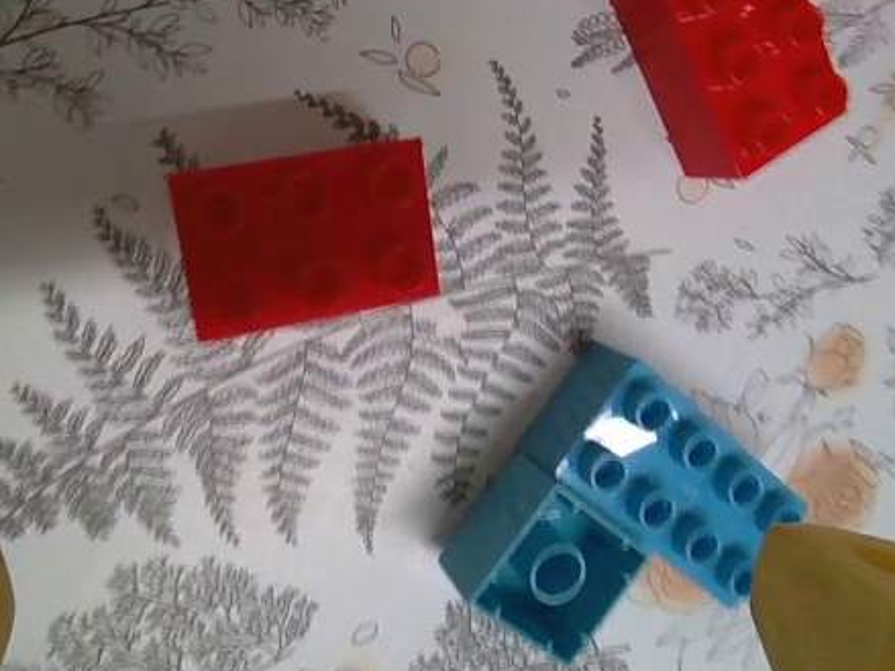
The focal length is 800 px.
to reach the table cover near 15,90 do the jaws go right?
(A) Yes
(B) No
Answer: (B)
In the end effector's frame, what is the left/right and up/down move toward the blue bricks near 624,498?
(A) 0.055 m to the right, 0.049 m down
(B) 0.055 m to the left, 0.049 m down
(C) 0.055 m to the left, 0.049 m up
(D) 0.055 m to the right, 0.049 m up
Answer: (A)
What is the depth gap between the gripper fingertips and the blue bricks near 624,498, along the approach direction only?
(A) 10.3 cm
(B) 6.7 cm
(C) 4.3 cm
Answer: (B)
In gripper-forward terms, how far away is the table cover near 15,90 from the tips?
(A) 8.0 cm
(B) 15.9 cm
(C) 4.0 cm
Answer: (A)
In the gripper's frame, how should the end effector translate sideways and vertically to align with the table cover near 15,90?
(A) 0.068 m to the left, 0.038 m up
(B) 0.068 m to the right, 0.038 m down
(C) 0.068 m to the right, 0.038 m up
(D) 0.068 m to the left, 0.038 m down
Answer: (A)
